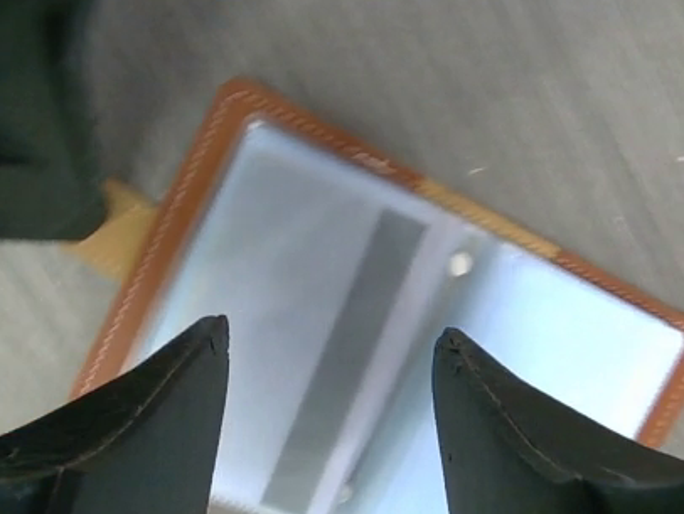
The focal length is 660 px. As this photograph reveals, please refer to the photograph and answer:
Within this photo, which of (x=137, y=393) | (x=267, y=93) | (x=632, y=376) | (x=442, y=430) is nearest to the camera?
(x=137, y=393)

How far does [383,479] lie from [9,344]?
4.28 inches

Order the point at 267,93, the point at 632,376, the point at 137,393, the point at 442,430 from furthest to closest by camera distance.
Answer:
the point at 632,376, the point at 267,93, the point at 442,430, the point at 137,393

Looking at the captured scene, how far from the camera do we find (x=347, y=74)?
0.174 m

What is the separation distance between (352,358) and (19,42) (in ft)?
0.382

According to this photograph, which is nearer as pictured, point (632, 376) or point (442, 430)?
point (442, 430)

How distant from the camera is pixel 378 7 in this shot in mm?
173

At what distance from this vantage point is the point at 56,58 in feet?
0.327

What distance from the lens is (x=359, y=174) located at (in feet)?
0.583

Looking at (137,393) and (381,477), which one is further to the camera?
(381,477)

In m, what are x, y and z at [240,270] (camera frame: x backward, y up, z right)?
(-0.177, -0.004, -0.027)

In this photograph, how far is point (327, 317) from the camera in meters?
0.181

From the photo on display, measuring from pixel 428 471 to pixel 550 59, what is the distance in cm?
12.0

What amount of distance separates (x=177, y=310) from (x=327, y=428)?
5.3 centimetres

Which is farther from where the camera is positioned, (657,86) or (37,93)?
(657,86)

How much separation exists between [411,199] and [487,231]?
2.3cm

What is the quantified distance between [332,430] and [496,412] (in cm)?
9.9

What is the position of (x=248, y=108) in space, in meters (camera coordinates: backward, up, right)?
(-0.172, 0.039, -0.024)

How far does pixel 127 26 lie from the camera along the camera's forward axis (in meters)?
0.166

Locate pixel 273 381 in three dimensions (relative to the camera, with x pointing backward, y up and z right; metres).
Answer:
(-0.182, -0.034, -0.019)

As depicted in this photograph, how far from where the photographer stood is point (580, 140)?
184 mm

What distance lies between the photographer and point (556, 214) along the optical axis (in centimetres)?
18.6

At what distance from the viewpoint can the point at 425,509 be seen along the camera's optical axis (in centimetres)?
19.0
